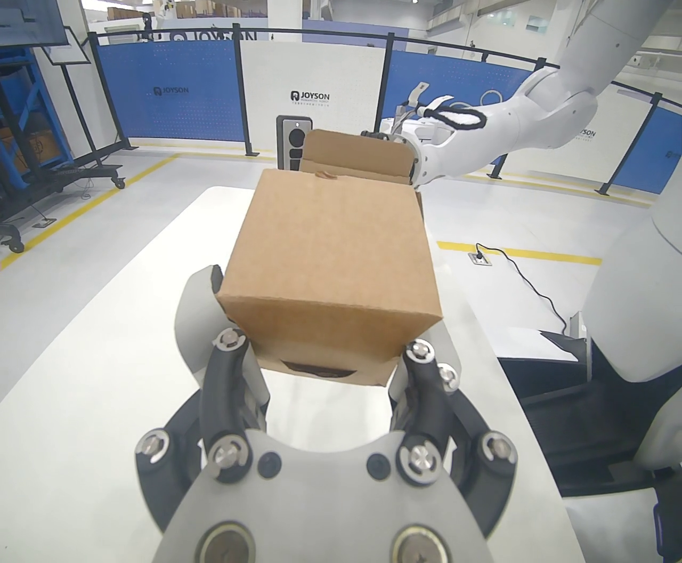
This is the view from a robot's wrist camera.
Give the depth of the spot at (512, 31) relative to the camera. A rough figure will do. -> Somewhere near 312 cm.
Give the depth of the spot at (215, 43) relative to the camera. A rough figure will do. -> Somewhere near 227 cm.
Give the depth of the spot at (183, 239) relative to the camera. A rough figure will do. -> Somewhere near 50 cm.
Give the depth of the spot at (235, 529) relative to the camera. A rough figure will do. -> Somewhere near 5 cm.
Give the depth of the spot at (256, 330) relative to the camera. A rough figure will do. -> Somewhere near 10 cm.
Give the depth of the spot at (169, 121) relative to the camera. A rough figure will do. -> Somewhere near 276 cm.
